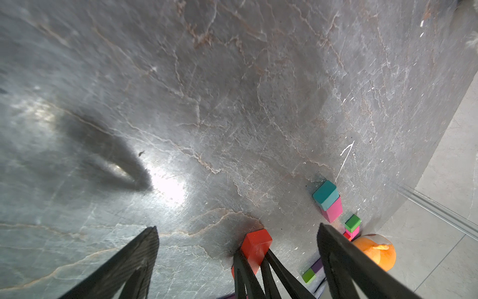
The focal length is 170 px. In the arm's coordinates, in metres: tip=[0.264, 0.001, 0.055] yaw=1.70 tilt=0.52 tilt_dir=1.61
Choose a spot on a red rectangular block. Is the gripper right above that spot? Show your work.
Red rectangular block: pixel (258, 240)
Where the gripper would land: (210, 188)
Offset right in the picture: about 0.045 m
Offset up in the picture: about -0.083 m
Picture right, in the arm's axes = (cos(yaw), sin(yaw)) = (cos(1.70), sin(1.70)) = (-0.129, 0.992)
Picture up, in the arm's axes = (-sin(yaw), cos(yaw)) = (-0.992, -0.129)
Move = offset right * picture right + offset up * picture up = 0.045 * (-0.129, 0.992) + (-0.083) * (-0.992, -0.129) = (0.077, 0.055) m
Goal = tip + move = (0.264, 0.001) + (0.077, 0.055) = (0.341, 0.056) m
Distance to move = sqrt(0.077^2 + 0.055^2) = 0.095 m
Lined up (within 0.02 m)? 0.095 >= 0.02, so no
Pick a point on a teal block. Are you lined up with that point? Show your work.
Teal block: pixel (326, 195)
Where the gripper would land: (210, 188)
Offset right in the picture: about 0.146 m
Offset up in the picture: about -0.068 m
Picture right, in the arm's axes = (cos(yaw), sin(yaw)) = (cos(1.70), sin(1.70)) = (-0.129, 0.992)
Picture up, in the arm's axes = (-sin(yaw), cos(yaw)) = (-0.992, -0.129)
Move = offset right * picture right + offset up * picture up = 0.146 * (-0.129, 0.992) + (-0.068) * (-0.992, -0.129) = (0.049, 0.154) m
Goal = tip + move = (0.264, 0.001) + (0.049, 0.154) = (0.313, 0.155) m
Distance to move = sqrt(0.049^2 + 0.154^2) = 0.162 m
Lined up (within 0.02 m)? 0.162 >= 0.02, so no
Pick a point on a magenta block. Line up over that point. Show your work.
Magenta block: pixel (332, 213)
Where the gripper would land: (210, 188)
Offset right in the picture: about 0.177 m
Offset up in the picture: about -0.116 m
Picture right, in the arm's axes = (cos(yaw), sin(yaw)) = (cos(1.70), sin(1.70)) = (-0.129, 0.992)
Picture up, in the arm's axes = (-sin(yaw), cos(yaw)) = (-0.992, -0.129)
Move = offset right * picture right + offset up * picture up = 0.177 * (-0.129, 0.992) + (-0.116) * (-0.992, -0.129) = (0.092, 0.191) m
Goal = tip + move = (0.264, 0.001) + (0.092, 0.191) = (0.356, 0.192) m
Distance to move = sqrt(0.092^2 + 0.191^2) = 0.212 m
Lined up before moving (within 0.02 m)? 0.212 >= 0.02, so no
